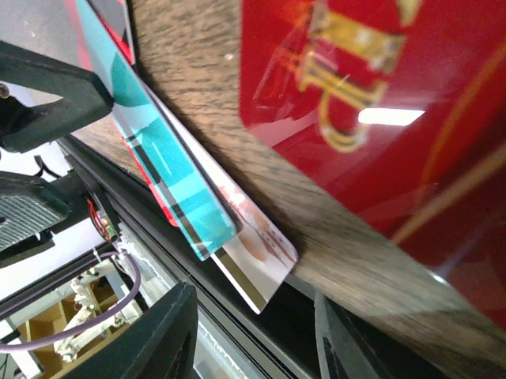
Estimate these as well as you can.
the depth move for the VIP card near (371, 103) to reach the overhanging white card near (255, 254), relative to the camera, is farther
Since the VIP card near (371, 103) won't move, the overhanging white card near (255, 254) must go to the right in the image to meet it.
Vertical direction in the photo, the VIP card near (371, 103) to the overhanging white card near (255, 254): down.
